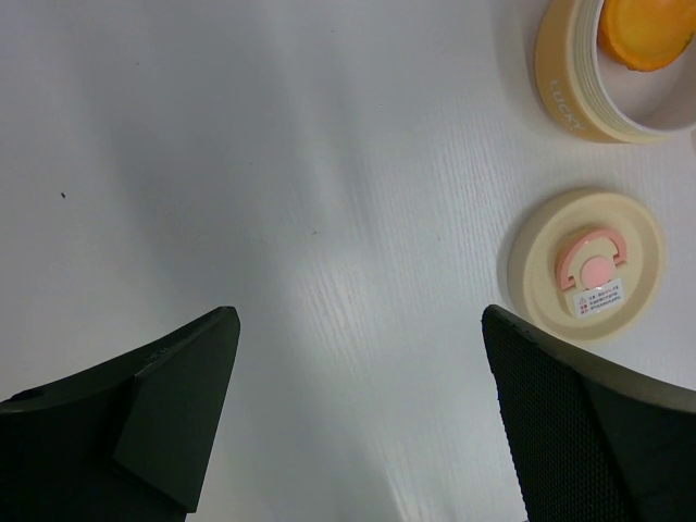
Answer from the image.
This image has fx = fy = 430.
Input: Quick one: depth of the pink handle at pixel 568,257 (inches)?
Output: 11.5 in
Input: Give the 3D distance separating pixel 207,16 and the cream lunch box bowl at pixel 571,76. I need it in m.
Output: 0.213 m
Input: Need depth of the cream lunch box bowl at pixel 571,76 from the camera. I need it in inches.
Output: 9.6 in
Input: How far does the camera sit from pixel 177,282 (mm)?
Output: 271 mm
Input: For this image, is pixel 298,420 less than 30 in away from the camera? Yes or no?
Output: yes
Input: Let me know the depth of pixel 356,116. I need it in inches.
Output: 10.5 in
